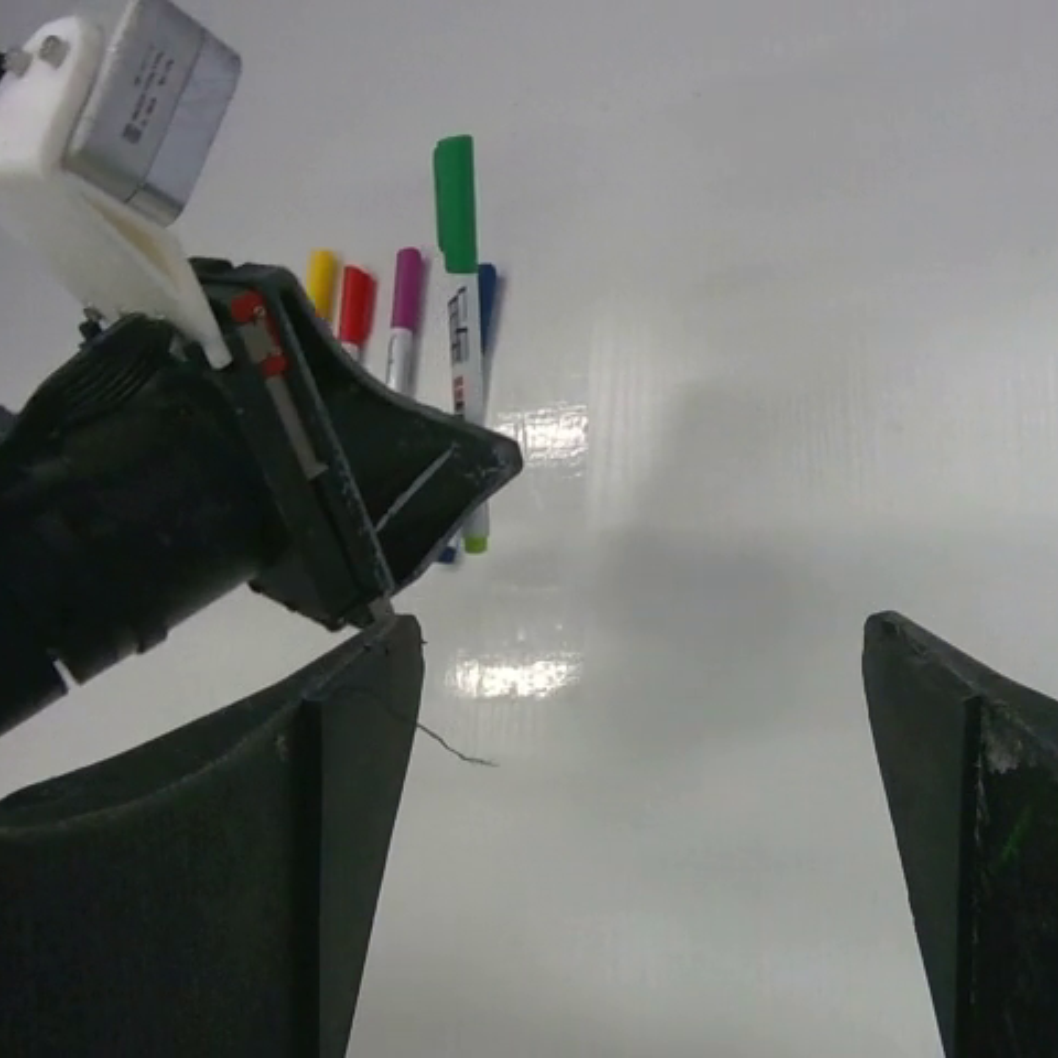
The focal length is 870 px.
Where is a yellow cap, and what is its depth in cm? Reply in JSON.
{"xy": [327, 274], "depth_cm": 44.5}
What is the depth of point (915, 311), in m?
0.338
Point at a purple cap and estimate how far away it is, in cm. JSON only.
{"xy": [408, 258], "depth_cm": 42.4}
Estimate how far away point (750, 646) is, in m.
0.337
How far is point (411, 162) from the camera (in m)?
0.446
